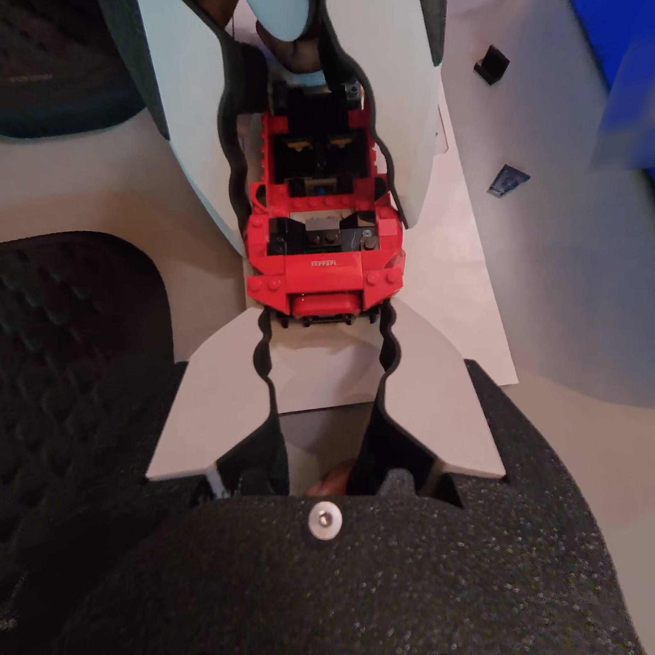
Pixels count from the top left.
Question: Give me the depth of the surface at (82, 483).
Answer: It's roughly 0.123 metres from the lens.

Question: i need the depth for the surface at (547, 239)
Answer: The camera is 0.151 metres from the surface at (547, 239).

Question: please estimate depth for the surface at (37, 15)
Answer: Close to 0.169 metres.

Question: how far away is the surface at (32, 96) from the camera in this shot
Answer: Depth: 0.163 metres.

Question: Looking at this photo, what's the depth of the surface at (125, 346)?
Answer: That's 0.135 metres.

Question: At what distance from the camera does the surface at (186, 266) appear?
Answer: Depth: 0.159 metres.

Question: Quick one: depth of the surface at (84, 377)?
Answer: 0.132 metres.

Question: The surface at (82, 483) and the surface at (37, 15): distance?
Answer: About 0.266 metres, straight-line.

